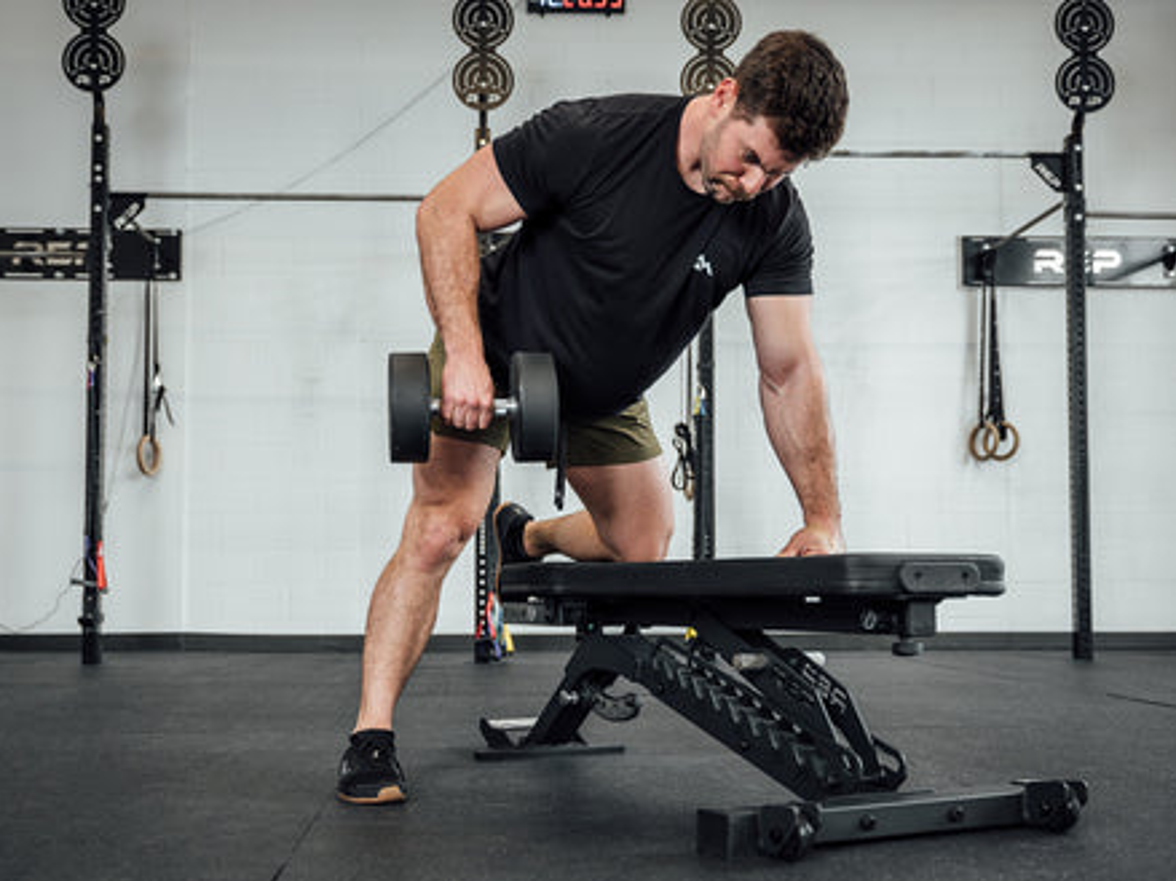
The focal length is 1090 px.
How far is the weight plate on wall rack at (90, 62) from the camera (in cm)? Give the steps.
Endpoints: (61, 62), (125, 62)
Physical size: about 26.2 cm
Apparent size = 125 - 61 = 64 px
Depth = focal length * physical size / apparent size = 1090 * 26.2 / 64 = 446.2 cm
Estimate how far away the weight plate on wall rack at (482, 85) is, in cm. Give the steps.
Endpoints: (451, 81), (514, 81)
Physical size: about 26.0 cm
Apparent size = 514 - 451 = 63 px
Depth = focal length * physical size / apparent size = 1090 * 26.0 / 63 = 449.8 cm
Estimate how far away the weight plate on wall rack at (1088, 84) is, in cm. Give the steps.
Endpoints: (1054, 84), (1115, 84)
Physical size: about 25.9 cm
Apparent size = 1115 - 1054 = 61 px
Depth = focal length * physical size / apparent size = 1090 * 25.9 / 61 = 462.8 cm
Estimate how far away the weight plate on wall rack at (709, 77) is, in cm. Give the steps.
Endpoints: (680, 73), (732, 73)
Physical size: about 21.5 cm
Apparent size = 732 - 680 = 52 px
Depth = focal length * physical size / apparent size = 1090 * 21.5 / 52 = 450.7 cm
